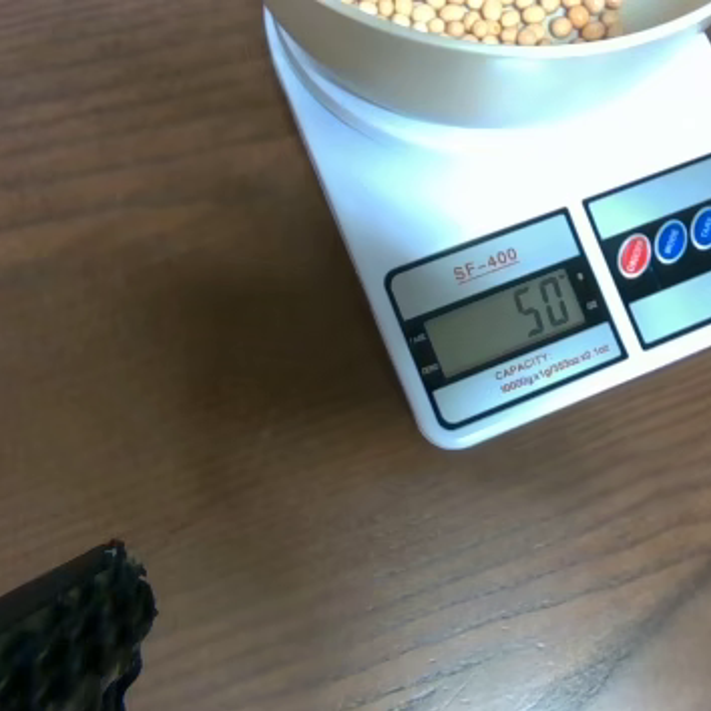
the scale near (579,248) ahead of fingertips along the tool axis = 145 mm.
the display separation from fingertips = 135 mm.
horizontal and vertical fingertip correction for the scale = Right: 46 mm, then up: 10 mm.
